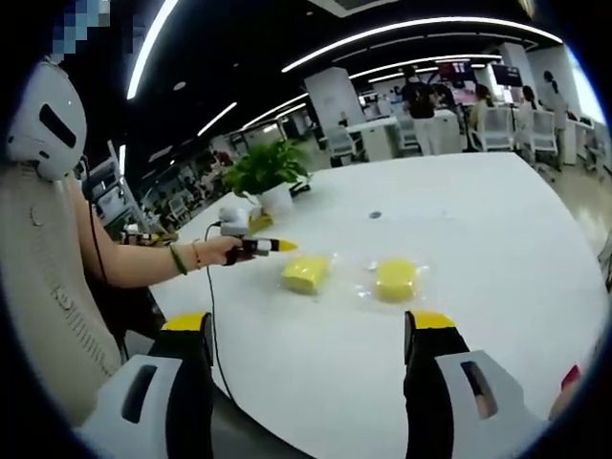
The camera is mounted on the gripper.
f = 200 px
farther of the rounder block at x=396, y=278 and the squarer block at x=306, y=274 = the squarer block
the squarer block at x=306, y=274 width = 9.9 cm
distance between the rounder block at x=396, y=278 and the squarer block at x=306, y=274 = 18.9 cm
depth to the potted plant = 71.8 cm
